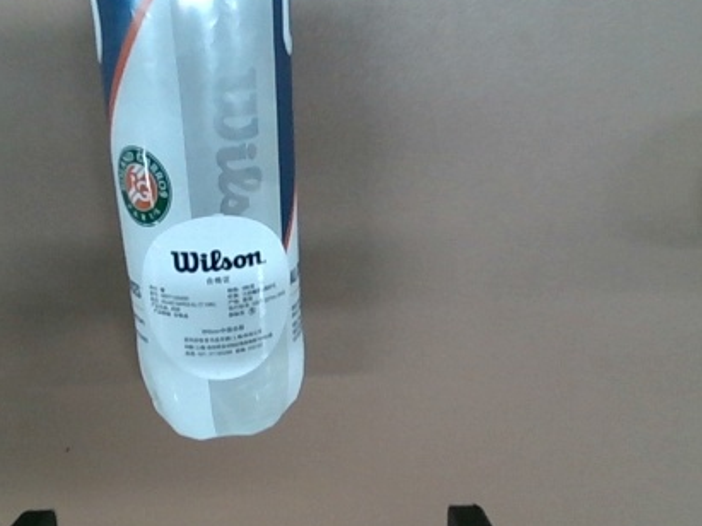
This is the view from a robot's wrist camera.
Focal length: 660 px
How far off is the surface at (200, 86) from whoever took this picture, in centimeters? 22.9
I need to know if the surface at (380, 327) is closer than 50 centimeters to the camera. yes
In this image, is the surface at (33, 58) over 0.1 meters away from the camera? yes
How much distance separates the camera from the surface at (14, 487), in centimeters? 36.6
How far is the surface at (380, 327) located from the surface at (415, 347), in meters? 0.023
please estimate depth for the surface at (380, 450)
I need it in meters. 0.372
